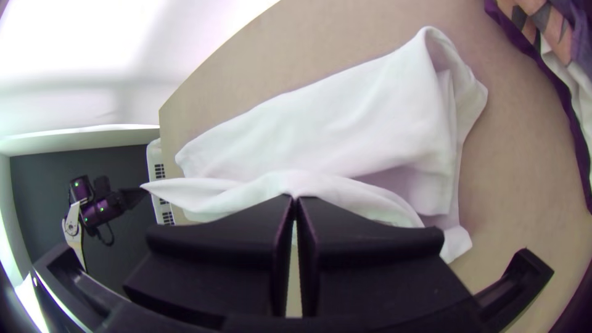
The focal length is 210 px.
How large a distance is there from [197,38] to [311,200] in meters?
0.469

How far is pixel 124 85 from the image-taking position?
478 mm

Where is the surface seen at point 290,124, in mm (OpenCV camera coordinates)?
(-7, -19, 232)

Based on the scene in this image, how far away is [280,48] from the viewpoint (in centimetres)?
27.7

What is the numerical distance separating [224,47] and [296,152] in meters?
0.278

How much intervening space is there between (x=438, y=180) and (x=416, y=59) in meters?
0.102

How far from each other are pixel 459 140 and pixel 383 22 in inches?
5.56

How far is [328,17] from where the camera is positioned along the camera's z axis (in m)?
0.225

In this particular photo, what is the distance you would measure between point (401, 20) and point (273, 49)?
18.1 centimetres

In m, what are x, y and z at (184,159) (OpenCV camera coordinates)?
(-0.280, 0.045, 0.478)

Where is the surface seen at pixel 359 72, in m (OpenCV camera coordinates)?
(0.059, -0.065, 0.187)

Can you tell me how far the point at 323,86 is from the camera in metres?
0.208

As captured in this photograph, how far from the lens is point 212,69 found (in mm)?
397

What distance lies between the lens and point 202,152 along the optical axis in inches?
16.44

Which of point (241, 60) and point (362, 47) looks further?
point (241, 60)

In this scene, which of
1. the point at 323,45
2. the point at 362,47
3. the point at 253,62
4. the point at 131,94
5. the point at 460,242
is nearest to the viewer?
the point at 460,242

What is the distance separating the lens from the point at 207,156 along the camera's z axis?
0.405 metres

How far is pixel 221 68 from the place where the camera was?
37.3 cm

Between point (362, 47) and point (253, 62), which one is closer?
point (362, 47)

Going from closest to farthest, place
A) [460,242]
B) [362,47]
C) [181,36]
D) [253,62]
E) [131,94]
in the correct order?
1. [460,242]
2. [362,47]
3. [253,62]
4. [181,36]
5. [131,94]

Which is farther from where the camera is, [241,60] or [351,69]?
[241,60]

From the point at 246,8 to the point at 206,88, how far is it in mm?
188

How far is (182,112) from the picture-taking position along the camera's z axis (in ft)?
1.684
